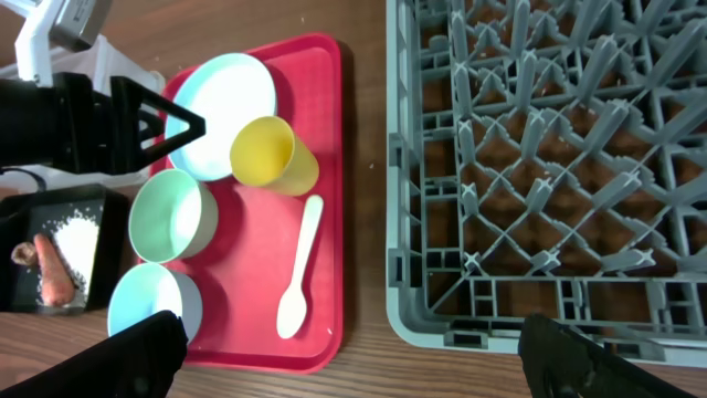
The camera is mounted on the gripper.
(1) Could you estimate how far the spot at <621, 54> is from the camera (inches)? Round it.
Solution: 13 inches
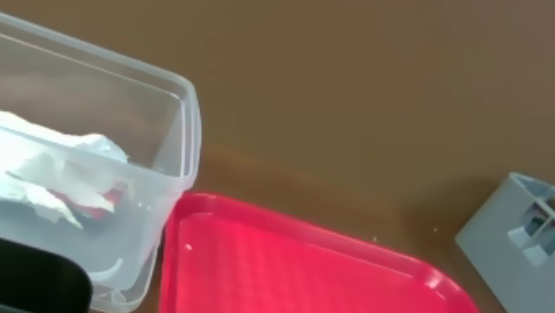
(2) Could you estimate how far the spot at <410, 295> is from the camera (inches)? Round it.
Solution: 20 inches
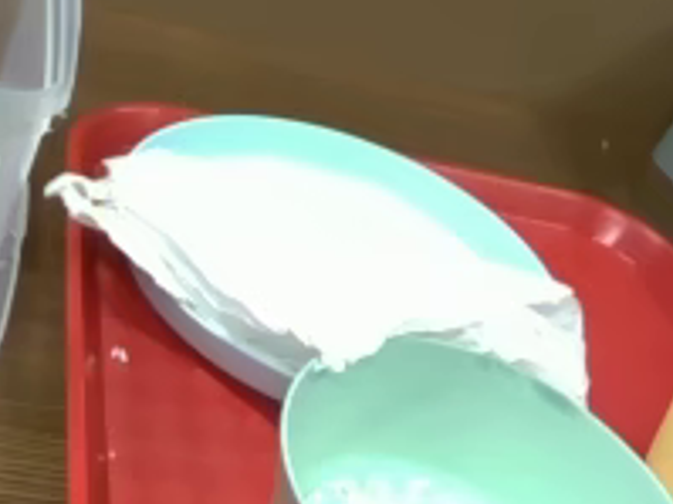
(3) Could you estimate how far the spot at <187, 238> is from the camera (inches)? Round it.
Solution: 16 inches
